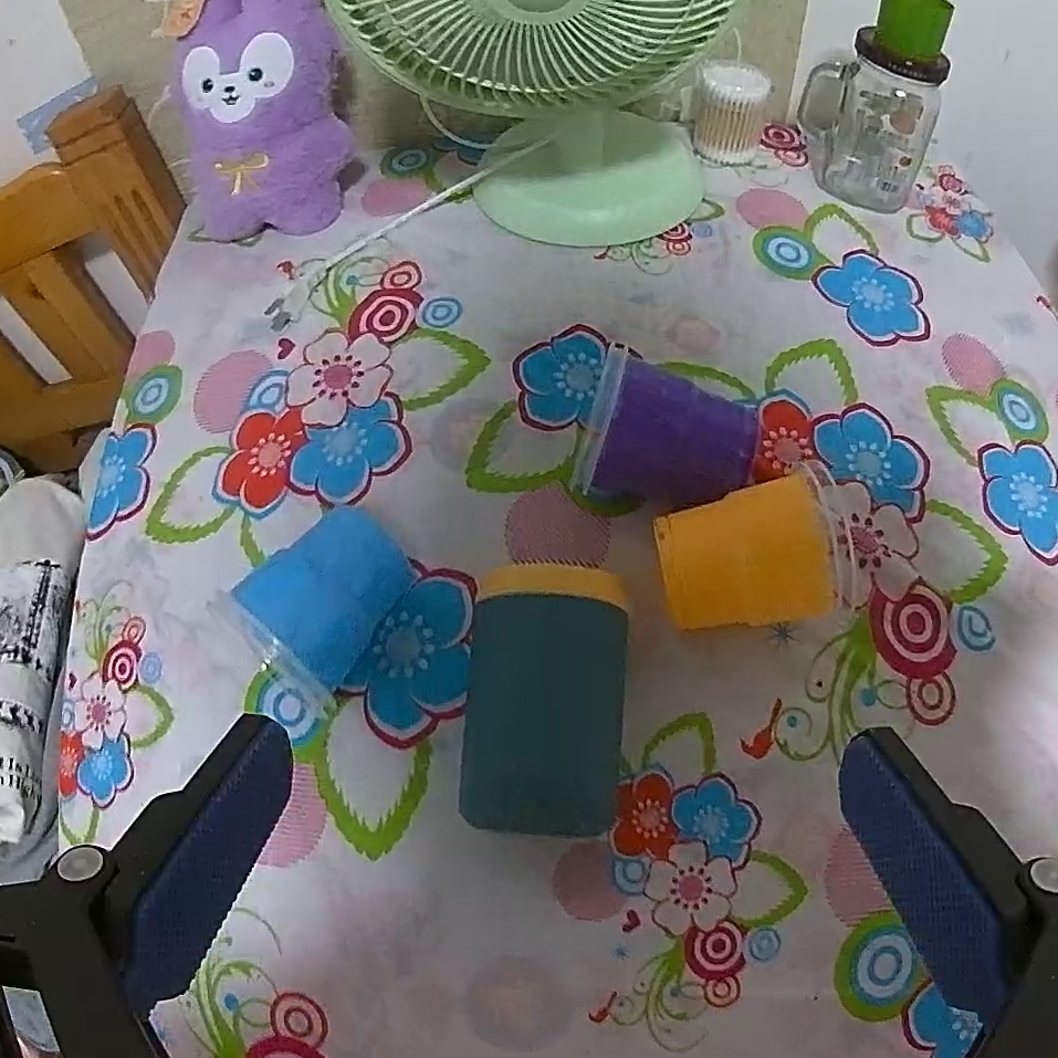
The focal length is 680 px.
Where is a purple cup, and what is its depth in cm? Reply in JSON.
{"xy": [662, 439], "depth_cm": 31.0}
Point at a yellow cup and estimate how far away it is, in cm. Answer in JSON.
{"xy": [749, 558], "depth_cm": 28.4}
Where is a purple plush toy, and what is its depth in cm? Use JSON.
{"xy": [263, 44], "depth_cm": 35.4}
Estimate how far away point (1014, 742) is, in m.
0.29
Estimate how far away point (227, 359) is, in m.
0.42
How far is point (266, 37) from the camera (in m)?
0.35
